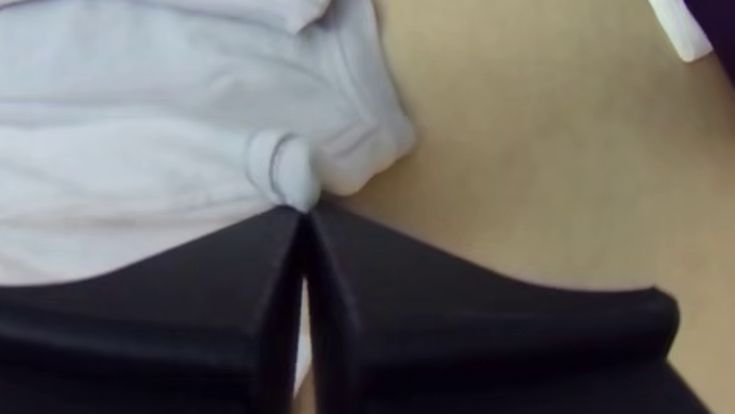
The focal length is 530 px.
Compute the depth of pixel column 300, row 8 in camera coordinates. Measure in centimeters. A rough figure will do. 22 cm
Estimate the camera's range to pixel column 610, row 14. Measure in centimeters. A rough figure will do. 23 cm
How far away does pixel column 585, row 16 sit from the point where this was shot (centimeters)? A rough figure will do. 23 cm
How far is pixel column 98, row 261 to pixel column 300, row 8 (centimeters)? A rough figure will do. 15 cm
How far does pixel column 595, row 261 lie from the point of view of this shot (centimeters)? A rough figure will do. 23 cm
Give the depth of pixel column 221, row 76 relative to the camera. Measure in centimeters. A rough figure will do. 23 cm
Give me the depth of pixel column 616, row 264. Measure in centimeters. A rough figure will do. 23 cm
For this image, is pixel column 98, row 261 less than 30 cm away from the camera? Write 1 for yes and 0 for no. 1
